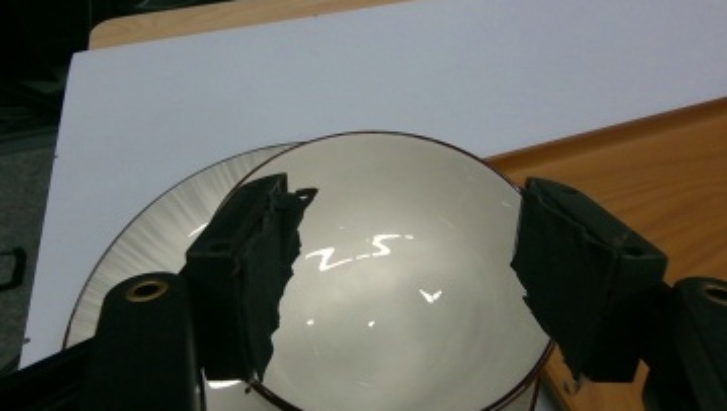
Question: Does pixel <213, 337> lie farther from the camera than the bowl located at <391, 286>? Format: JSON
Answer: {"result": false}

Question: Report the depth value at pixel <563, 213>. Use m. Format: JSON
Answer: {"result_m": 0.08}

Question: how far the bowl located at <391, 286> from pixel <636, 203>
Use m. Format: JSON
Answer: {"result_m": 0.15}

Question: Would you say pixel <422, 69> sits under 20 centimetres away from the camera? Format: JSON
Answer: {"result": false}

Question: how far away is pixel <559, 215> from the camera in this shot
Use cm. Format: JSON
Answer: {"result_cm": 8}

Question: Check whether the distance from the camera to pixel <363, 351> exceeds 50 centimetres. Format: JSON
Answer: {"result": false}

